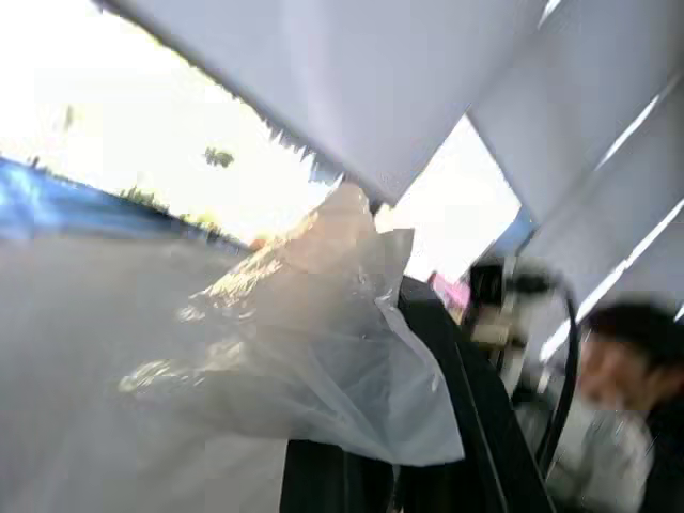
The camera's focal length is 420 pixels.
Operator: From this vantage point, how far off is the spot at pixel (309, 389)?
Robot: Maybe 6.5 centimeters.
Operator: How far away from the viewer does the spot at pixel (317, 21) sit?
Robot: Close to 94.4 centimeters.
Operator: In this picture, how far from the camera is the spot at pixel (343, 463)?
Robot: Estimated at 5.9 centimeters.
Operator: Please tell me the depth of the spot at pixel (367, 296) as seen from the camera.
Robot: The spot at pixel (367, 296) sits about 7.5 centimeters away.
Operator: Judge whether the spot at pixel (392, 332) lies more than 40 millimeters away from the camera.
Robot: Yep.
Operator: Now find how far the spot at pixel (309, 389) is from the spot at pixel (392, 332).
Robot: Approximately 1.6 centimeters.
